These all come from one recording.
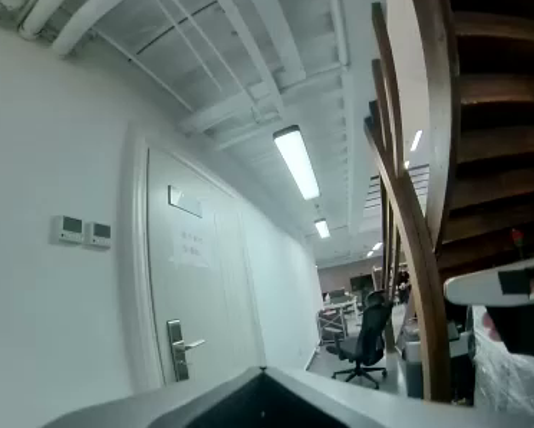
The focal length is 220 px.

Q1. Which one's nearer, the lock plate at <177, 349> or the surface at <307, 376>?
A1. The surface at <307, 376>

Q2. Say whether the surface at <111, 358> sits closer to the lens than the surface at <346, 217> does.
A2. Yes

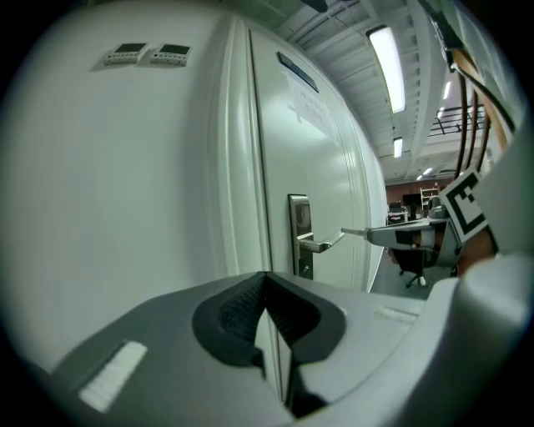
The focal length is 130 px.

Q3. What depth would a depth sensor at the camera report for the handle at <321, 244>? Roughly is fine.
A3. 26 cm

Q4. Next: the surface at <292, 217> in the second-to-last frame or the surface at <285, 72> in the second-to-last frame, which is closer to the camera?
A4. The surface at <285, 72> in the second-to-last frame

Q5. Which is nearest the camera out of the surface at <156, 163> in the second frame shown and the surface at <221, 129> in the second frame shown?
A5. The surface at <156, 163> in the second frame shown

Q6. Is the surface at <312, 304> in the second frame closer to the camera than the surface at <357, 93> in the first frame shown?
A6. Yes

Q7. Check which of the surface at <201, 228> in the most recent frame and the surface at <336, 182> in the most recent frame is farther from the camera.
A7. The surface at <336, 182> in the most recent frame

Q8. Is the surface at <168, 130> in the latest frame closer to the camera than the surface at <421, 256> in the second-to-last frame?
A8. Yes

